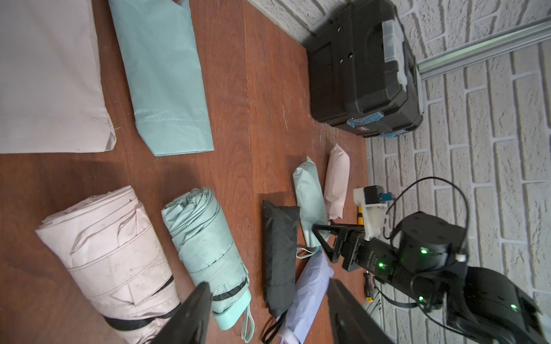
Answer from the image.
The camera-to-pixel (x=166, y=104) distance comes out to 224 millimeters.
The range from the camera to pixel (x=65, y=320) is 169 millimeters.
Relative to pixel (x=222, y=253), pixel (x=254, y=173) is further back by 106 millimeters.
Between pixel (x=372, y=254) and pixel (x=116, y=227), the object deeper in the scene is pixel (x=372, y=254).
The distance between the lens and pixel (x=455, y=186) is 604 millimeters.
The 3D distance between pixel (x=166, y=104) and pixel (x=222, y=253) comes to 175 millimeters.
